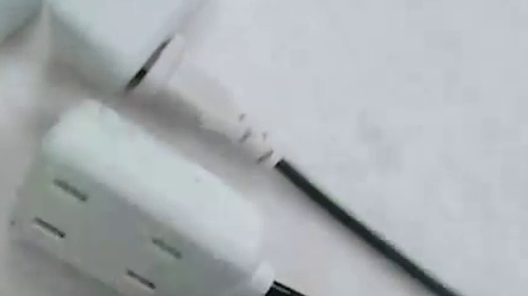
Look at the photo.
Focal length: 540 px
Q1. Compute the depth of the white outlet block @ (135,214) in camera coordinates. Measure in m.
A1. Roughly 0.105 m.

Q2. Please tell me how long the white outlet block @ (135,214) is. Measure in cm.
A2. I'd say 5.5 cm.

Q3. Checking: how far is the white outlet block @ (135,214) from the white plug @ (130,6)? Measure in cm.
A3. About 4.0 cm apart.

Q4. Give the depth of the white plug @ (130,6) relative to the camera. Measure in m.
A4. Its depth is about 0.103 m.

